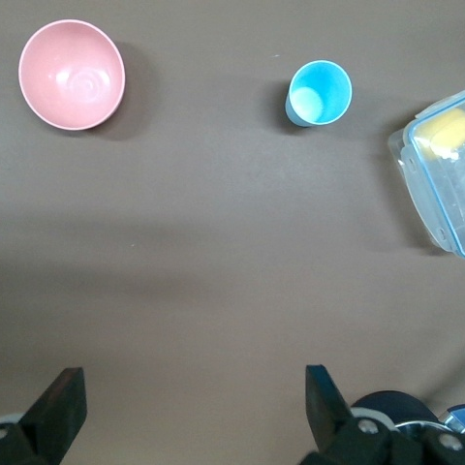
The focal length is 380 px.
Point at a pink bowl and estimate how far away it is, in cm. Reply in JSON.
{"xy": [71, 67], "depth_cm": 50.3}
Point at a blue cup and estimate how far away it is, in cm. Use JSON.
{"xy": [319, 99], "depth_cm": 52.4}
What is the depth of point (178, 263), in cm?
55.7
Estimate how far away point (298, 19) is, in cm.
51.6
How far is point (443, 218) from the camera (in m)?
0.473
